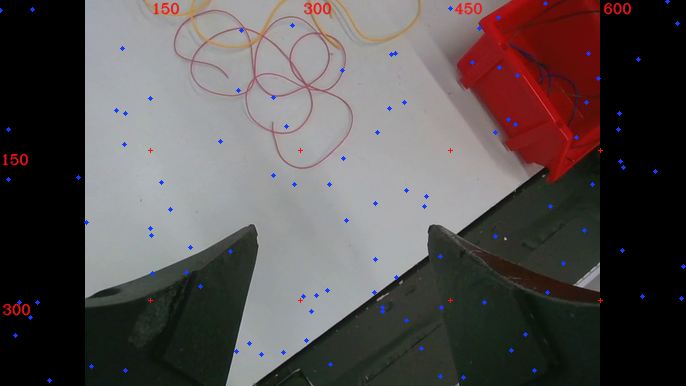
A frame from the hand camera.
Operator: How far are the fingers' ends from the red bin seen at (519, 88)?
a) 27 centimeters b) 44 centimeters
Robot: a)
